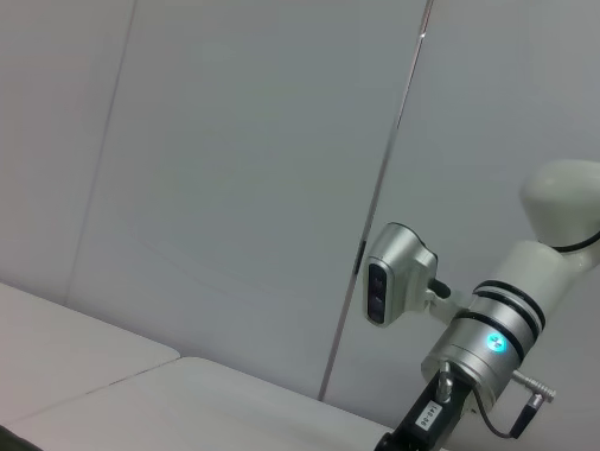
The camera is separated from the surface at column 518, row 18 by 0.790 metres.
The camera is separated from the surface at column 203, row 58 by 0.886 metres.
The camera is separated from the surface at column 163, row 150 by 0.902 metres.
